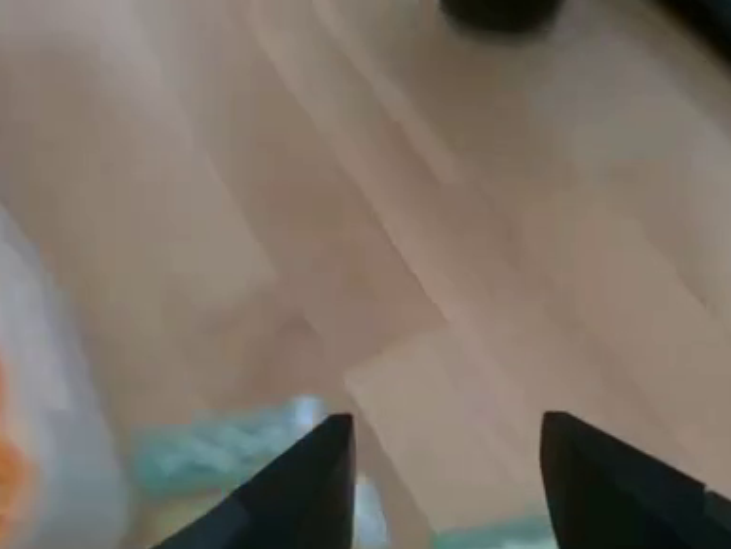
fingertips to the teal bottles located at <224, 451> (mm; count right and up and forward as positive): [-70, -51, 84]
